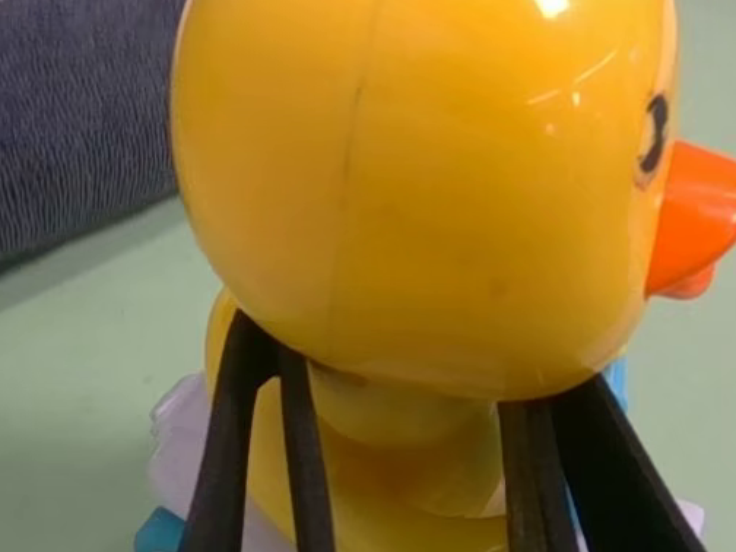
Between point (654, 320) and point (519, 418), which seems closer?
point (519, 418)

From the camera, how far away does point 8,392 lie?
7.81 inches

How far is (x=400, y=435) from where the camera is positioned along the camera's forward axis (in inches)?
5.27

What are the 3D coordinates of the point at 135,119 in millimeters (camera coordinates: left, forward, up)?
(53, 213, 35)

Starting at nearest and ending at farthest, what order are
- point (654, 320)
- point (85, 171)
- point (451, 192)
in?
point (451, 192) → point (85, 171) → point (654, 320)

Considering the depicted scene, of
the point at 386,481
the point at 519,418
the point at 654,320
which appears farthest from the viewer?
the point at 654,320

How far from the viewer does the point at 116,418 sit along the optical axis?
197 millimetres

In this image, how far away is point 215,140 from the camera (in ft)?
0.346

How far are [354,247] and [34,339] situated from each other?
0.131 meters

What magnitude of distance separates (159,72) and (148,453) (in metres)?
0.087

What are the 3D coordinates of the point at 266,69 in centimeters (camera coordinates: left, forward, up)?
(1.1, 9.9, 2.1)

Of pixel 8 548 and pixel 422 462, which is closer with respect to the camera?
pixel 422 462

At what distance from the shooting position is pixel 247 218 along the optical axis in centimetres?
10.6

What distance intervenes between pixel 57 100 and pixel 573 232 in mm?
141

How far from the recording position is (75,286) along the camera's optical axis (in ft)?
0.722

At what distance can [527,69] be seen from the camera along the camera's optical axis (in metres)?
0.094

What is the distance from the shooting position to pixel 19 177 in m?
0.199

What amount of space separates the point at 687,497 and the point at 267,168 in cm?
14.2

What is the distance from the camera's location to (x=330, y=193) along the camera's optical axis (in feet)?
0.325

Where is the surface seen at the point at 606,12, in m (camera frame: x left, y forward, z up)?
(-0.024, 0.097, 0.026)

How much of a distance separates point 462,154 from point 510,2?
15 mm

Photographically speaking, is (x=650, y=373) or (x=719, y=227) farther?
(x=650, y=373)
